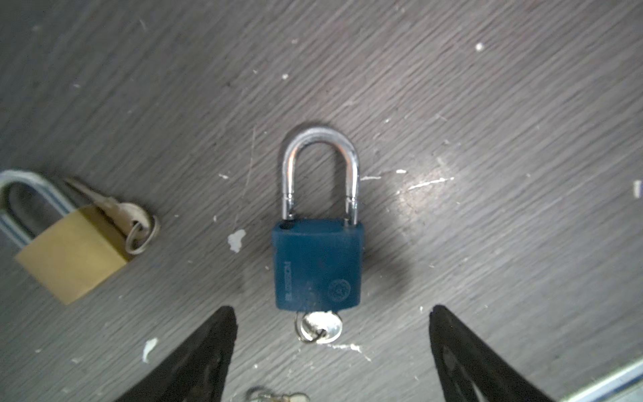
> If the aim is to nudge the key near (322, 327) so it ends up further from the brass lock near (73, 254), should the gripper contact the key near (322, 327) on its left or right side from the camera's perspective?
left
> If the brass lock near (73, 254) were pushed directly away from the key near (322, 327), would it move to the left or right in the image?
left
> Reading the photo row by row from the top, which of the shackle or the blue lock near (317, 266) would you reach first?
the shackle
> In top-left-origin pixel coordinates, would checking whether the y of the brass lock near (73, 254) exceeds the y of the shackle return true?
yes
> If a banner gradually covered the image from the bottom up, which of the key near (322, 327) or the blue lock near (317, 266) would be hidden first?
the key
